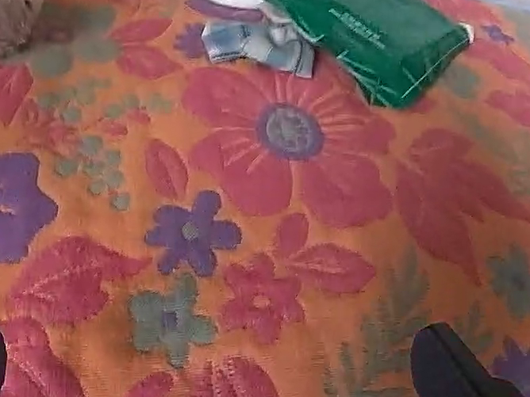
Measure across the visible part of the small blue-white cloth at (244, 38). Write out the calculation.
Physical span ≈ 5.9 cm
Edges: (201, 31), (315, 51)
Span in pixels = √((315 − 201)² + (51 − 31)²) = 116 px
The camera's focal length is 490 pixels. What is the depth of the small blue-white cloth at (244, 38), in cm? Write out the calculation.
Distance = focal length × physical span ÷ span in pixels = 490 × 5.9 ÷ 116 = 24.9 cm
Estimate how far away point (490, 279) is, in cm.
16.1
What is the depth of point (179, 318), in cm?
14.4
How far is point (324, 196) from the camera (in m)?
0.182
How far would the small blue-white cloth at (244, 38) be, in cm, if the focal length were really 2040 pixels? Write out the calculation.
Distance = focal length × physical span ÷ span in pixels = 2040 × 5.9 ÷ 116 = 103.8 cm
